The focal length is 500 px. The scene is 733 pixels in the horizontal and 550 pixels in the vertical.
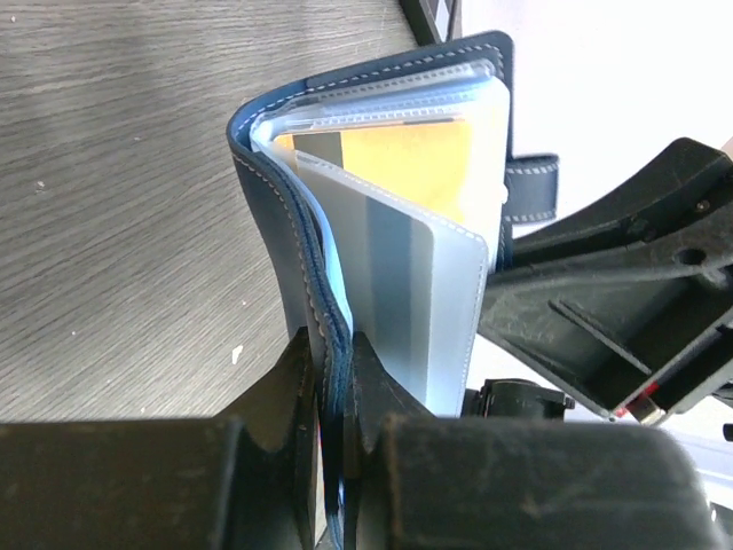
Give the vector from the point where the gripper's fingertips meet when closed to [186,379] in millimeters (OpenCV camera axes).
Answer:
(-72, 30, 76)

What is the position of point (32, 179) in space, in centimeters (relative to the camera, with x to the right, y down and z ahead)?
(-10.8, -3.1, 15.2)

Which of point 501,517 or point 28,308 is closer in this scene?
point 501,517

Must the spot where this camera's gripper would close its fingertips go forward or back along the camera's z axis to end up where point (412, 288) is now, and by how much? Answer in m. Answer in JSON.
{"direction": "back", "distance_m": 0.033}

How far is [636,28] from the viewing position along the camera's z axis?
0.576 m

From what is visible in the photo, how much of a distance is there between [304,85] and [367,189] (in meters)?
0.041

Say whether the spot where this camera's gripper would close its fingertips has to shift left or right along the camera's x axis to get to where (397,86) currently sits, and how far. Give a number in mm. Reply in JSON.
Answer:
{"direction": "right", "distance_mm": 21}

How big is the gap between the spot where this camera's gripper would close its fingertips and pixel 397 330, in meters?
0.033

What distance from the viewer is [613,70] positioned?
602mm

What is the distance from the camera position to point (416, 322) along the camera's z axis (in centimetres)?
12.0

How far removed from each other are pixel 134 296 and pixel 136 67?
90mm

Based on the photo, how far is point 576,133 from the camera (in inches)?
25.38

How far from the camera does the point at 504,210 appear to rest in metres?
0.165

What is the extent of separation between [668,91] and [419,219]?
625 mm

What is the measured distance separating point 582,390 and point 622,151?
54.5cm

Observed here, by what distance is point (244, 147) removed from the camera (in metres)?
0.119

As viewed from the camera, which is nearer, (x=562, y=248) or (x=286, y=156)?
(x=286, y=156)

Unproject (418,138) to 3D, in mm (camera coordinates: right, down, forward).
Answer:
(14, -37, 136)

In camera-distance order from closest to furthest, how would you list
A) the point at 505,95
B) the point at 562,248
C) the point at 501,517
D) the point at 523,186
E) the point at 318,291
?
the point at 501,517, the point at 318,291, the point at 505,95, the point at 523,186, the point at 562,248

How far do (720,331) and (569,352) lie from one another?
50 mm

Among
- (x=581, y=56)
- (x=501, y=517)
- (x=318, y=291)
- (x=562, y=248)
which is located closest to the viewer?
(x=501, y=517)

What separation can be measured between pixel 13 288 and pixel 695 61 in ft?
2.245

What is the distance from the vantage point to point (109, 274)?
18.2cm

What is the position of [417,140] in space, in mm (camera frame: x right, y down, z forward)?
(14, -37, 136)

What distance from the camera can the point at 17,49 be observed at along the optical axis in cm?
14.5

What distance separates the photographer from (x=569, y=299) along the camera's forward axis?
6.74 inches

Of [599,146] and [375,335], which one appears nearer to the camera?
[375,335]
